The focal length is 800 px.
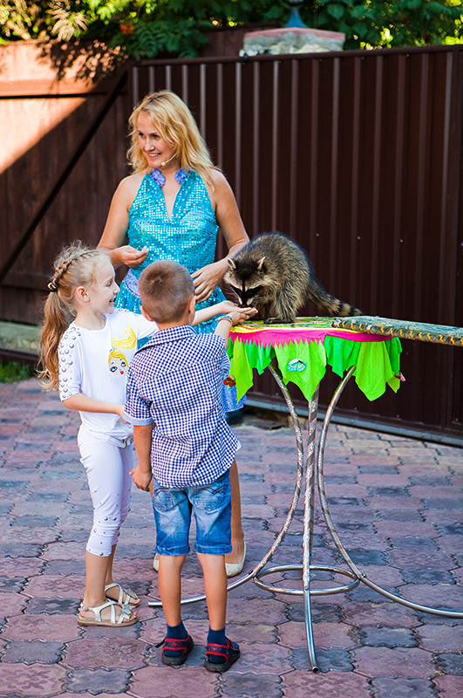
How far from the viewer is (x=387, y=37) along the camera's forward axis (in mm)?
6781

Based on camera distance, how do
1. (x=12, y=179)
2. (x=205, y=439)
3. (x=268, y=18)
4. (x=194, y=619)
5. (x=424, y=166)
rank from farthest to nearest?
(x=12, y=179)
(x=268, y=18)
(x=424, y=166)
(x=194, y=619)
(x=205, y=439)

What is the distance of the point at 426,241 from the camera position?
209 inches

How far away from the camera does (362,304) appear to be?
563cm

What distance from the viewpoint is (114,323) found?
302 centimetres

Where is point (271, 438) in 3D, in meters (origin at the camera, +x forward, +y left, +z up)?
(5.64, -0.28, -0.63)

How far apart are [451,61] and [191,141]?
2.39 meters

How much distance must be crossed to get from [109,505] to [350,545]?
1381 mm

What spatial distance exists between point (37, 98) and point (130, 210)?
4.75 metres

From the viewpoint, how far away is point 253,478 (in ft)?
15.7

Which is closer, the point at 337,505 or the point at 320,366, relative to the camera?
the point at 320,366

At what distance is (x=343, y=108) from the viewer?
5.52 meters

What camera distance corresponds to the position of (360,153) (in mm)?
5512

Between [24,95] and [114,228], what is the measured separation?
480cm

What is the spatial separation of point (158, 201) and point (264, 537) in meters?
1.70

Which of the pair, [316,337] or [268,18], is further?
[268,18]

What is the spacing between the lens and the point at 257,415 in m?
6.22

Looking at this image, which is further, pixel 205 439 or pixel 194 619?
pixel 194 619

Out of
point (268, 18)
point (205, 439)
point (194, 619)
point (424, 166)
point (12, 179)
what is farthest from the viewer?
point (12, 179)

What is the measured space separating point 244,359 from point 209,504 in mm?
657

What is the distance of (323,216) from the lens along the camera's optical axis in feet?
18.8

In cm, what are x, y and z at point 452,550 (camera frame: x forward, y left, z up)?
(376, -104, -95)

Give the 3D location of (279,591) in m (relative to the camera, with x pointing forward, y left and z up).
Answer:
(3.26, -0.20, -0.99)
